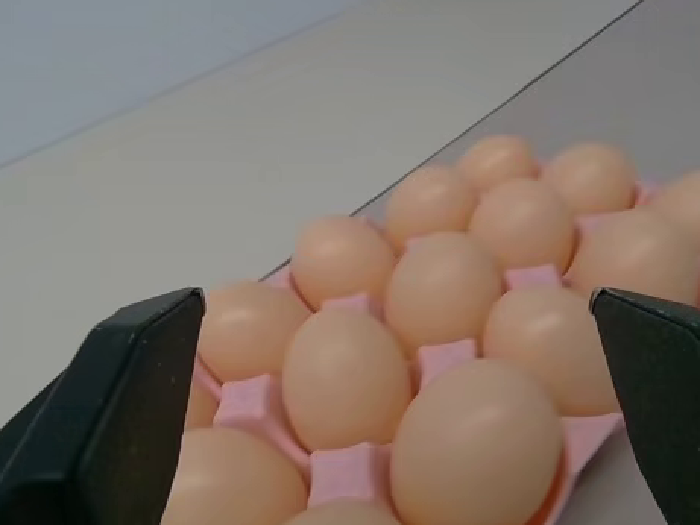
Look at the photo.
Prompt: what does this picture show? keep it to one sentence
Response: a wrist-camera view of a pink tray full of light orange-tan eggs on a pale surface, with two dark gripper fingers at the sides.

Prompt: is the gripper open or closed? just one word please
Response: open

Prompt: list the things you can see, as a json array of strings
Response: ["eggs", "pink egg tray", "dark gripper fingers", "pale surface"]

Prompt: Let me know whether the point at x=632, y=339 is farther from the camera than 0.049 meters. (Y/N)
Response: Y

Prompt: What's the distance to the smooth orange-tan egg @ x=472, y=454 from the camera position (m)?
Response: 0.139

